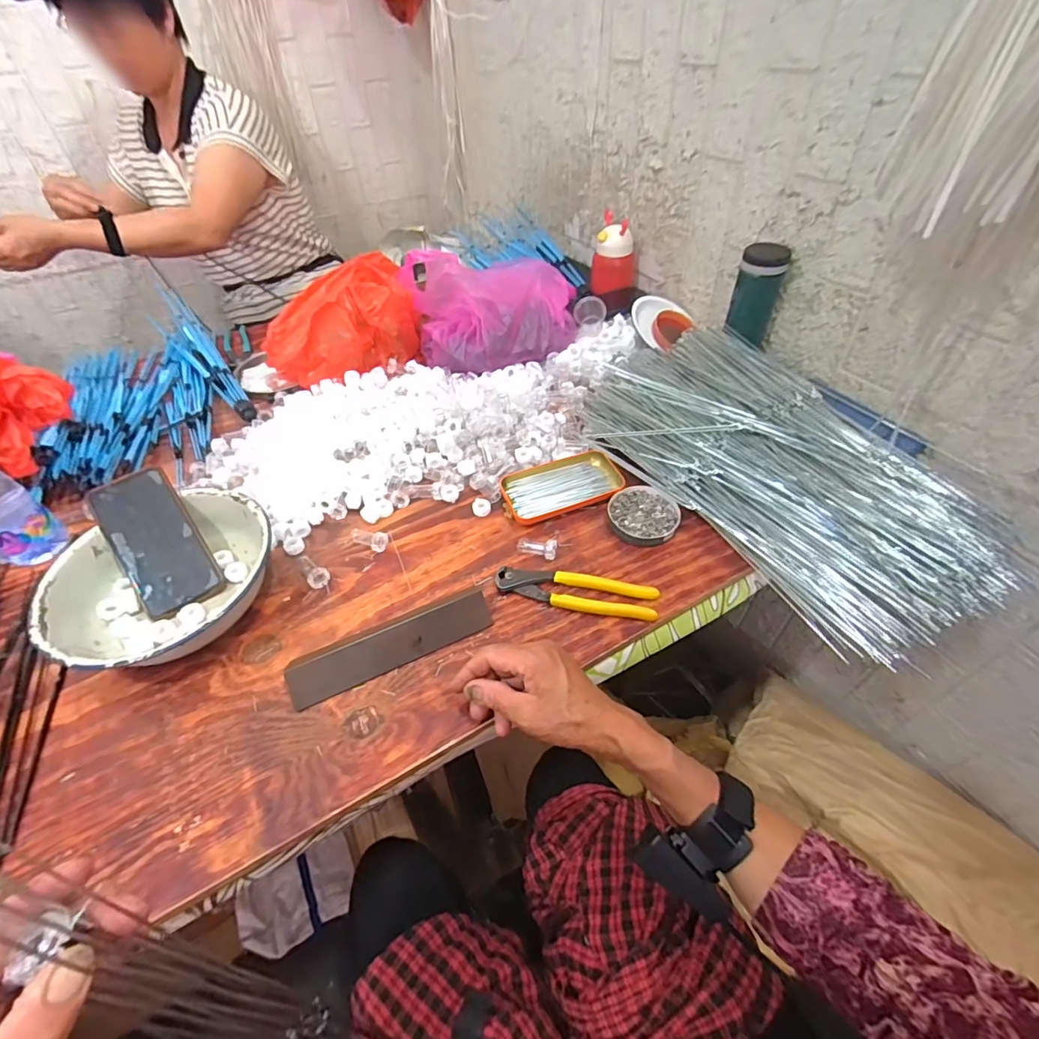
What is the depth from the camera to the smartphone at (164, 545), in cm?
53.6
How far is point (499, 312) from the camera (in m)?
0.73
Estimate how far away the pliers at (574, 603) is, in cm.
52.1
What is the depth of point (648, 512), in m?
0.58
